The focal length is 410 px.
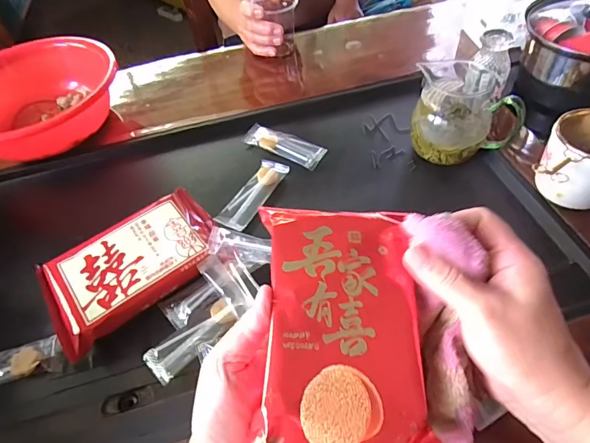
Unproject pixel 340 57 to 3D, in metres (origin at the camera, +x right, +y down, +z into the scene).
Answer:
(0.072, -0.260, 0.659)

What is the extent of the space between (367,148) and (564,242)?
0.24 m

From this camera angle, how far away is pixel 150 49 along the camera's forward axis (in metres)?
2.51

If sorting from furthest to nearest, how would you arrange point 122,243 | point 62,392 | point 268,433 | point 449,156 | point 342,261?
point 449,156
point 122,243
point 62,392
point 342,261
point 268,433

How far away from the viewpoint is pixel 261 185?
497 mm

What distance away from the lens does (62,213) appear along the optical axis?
527mm

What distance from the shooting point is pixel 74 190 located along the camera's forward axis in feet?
1.81

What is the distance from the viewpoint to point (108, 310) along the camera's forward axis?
0.38m

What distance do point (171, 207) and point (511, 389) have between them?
1.148ft

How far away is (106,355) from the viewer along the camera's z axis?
1.259ft

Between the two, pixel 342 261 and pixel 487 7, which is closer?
pixel 342 261

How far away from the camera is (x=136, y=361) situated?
382mm

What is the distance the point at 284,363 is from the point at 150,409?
0.18 metres

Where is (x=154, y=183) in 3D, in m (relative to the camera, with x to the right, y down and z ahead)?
(-0.190, -0.051, 0.561)

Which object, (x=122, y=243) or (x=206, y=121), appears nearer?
(x=122, y=243)

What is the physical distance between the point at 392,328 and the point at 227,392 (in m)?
0.11

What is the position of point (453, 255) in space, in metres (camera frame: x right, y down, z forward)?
(0.096, 0.020, 0.250)

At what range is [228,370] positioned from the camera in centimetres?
24.9

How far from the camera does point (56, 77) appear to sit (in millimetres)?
595

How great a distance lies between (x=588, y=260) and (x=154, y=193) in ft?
1.63

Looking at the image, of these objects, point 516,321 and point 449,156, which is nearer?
point 516,321

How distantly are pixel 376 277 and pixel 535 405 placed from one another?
0.367ft

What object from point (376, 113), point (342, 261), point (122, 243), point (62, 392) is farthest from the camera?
point (376, 113)
